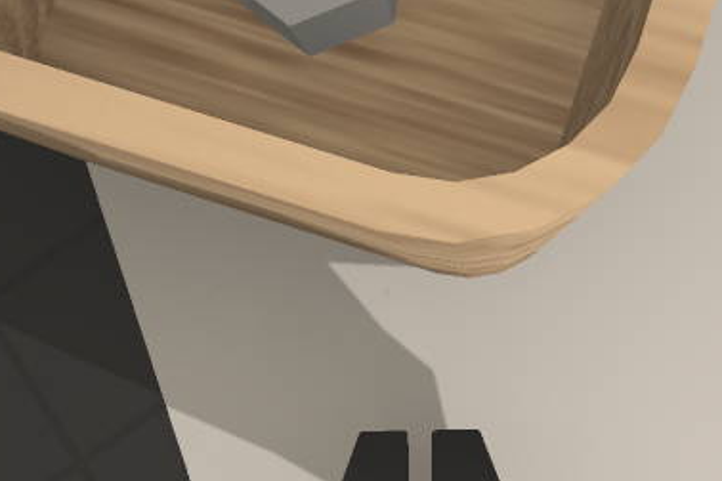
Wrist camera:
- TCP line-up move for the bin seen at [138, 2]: Left: 5.8 centimetres, up: 8.5 centimetres
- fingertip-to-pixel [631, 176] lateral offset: Right: 4.3 centimetres
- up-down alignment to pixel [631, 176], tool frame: Up: 5.2 centimetres
